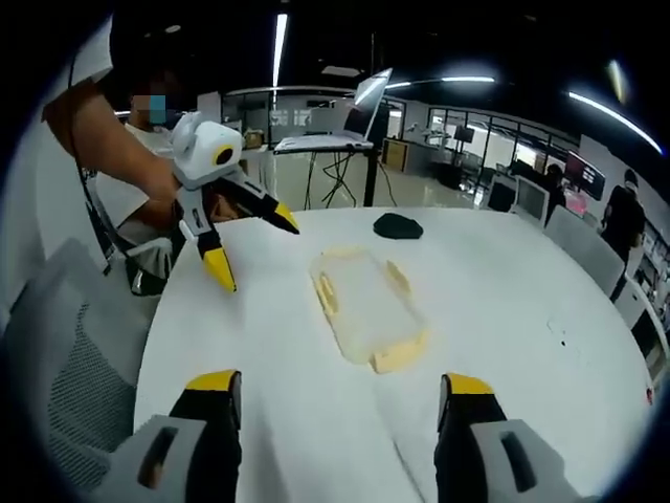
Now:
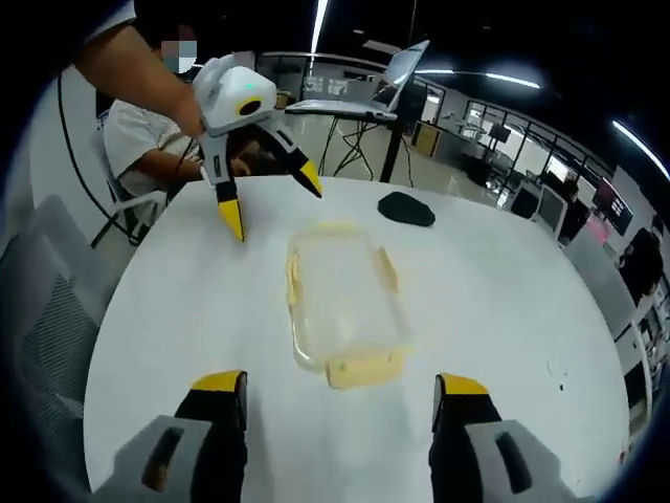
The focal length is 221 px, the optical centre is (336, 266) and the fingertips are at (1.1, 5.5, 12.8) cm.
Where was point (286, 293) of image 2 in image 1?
[321, 308]
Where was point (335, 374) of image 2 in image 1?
[380, 361]
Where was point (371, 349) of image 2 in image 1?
[400, 338]
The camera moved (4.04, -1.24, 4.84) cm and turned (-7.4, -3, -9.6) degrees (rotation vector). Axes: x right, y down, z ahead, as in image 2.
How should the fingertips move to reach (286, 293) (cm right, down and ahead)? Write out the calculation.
Same point in image 1: (321, 308)
Lens distortion: small
With the camera's turn undone = (321, 308) rotated by (7.4, 3, 9.6) degrees = (328, 277)
Parallax in x = 328 - 286 = 42 px
Pixels from centre = 328 - 336 = -8 px
Depth = (focal length × move right - pixels from centre × move ahead) / parallax = (221 × 4.04 - (-8) × 4.84) / 42 = (892.84 - (-38.72)) / 42 = 931.56 / 42 = 22.2 cm
Right of the camera ≈ -5.2 cm
Down from the camera ≈ 2.8 cm
Offset = (right, down, depth) - fingertips = (-5.2, 2.8, 22.2) - (1.1, 5.5, 12.8) = (-6.3, -2.7, 9.4) cm
Between the fingers? no
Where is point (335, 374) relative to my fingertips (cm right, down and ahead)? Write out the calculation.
Same point in image 1: (380, 361)
Lens distortion: small
With the camera's turn undone = (380, 361) rotated by (7.4, 3, 9.6) degrees = (376, 336)
Parallax in x = 376 - 335 = 41 px
Pixels from centre = 376 - 336 = 40 px
Depth = (focal length × move right - pixels from centre × move ahead) / parallax = (221 × 4.04 - 40 × 4.84) / 41 = (892.84 - 193.6) / 41 = 699.24 / 41 = 17.1 cm
Right of the camera ≈ -0.1 cm
Down from the camera ≈ 9.2 cm
Offset = (right, down, depth) - fingertips = (-0.1, 9.2, 17.1) - (1.1, 5.5, 12.8) = (-1.2, 3.7, 4.3) cm
Between the fingers? no
